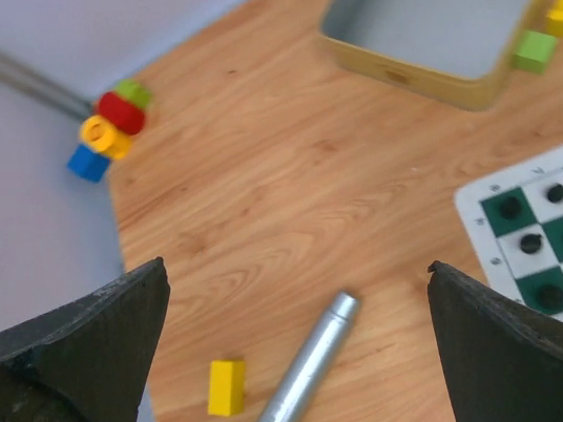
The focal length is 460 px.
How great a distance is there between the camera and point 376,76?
0.465 metres

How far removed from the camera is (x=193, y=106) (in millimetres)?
580

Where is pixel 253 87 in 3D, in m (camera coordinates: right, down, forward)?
(-0.033, -0.147, 0.546)

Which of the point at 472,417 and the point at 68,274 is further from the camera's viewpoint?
the point at 68,274

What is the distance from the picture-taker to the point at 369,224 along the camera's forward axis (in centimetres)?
44.1

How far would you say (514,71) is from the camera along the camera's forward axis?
415mm

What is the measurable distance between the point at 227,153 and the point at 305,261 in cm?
16.6

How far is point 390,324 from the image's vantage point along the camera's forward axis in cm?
40.9

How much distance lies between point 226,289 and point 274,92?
230 mm

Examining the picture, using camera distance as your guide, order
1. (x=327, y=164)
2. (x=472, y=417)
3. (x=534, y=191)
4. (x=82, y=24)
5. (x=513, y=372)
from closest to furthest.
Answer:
1. (x=513, y=372)
2. (x=472, y=417)
3. (x=534, y=191)
4. (x=327, y=164)
5. (x=82, y=24)

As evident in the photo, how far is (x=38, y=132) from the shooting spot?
1.943 ft

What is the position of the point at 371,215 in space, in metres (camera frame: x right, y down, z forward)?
(0.088, 0.005, 0.442)

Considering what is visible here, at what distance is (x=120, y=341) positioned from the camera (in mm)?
110

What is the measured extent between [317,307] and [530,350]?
0.368 metres

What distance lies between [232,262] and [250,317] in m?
0.063

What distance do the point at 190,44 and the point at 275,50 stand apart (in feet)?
0.440

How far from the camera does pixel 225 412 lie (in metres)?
0.434

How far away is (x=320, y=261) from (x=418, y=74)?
20.0 centimetres

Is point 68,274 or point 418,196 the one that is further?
point 68,274

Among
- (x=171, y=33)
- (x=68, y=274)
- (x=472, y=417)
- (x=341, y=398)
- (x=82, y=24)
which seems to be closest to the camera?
(x=472, y=417)

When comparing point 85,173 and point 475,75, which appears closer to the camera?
point 475,75

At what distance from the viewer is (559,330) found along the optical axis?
0.290ft

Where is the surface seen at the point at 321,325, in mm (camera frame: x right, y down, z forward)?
(37, 104, 408)
